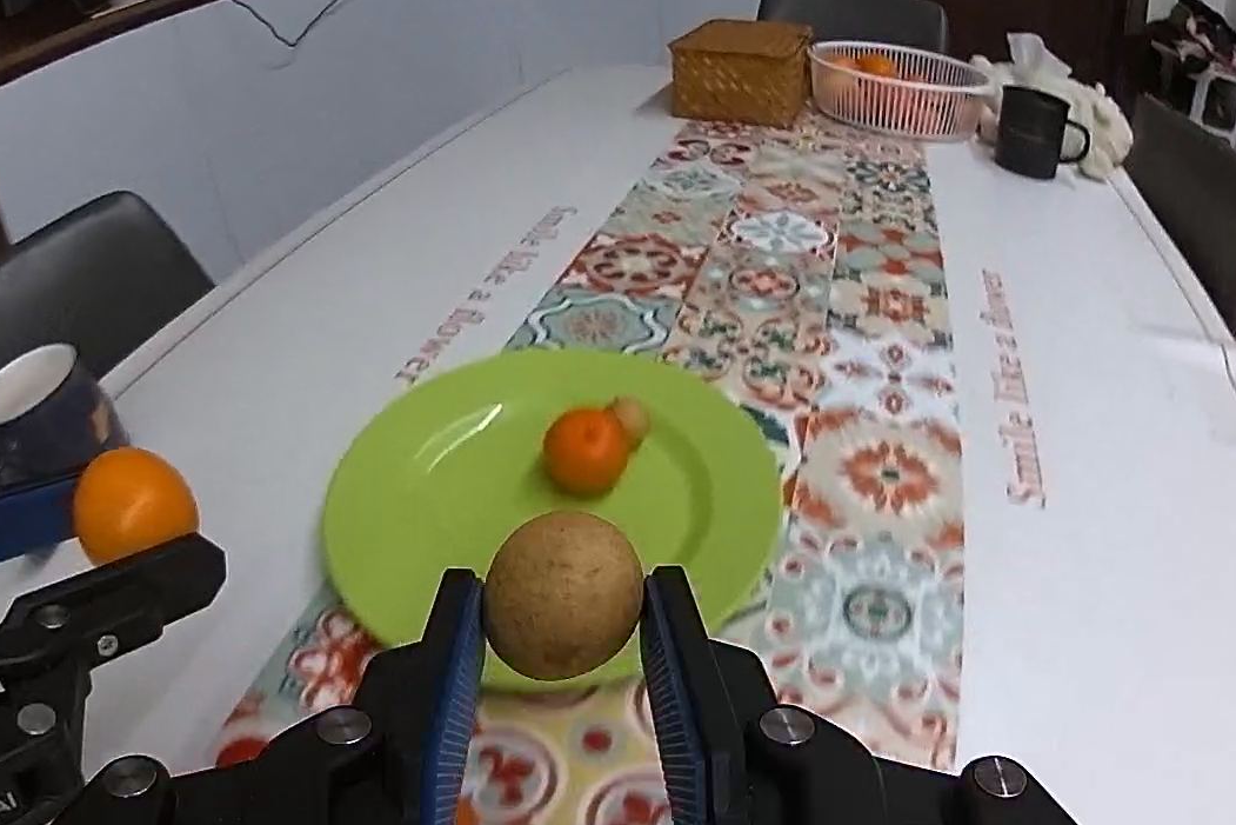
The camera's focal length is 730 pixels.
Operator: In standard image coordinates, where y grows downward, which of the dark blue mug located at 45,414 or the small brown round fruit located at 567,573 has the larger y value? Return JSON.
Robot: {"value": "the small brown round fruit"}
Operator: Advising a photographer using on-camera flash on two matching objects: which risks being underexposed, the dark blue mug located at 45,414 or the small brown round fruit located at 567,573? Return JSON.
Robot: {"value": "the dark blue mug"}
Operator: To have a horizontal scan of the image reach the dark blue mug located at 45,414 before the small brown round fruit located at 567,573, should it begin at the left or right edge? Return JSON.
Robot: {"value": "left"}
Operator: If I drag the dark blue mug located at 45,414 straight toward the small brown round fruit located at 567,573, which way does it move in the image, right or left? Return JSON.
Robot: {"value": "right"}
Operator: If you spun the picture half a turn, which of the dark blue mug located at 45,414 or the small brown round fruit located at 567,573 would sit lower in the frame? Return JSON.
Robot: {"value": "the dark blue mug"}
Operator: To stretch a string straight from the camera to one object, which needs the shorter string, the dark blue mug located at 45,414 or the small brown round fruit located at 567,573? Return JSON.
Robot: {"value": "the small brown round fruit"}
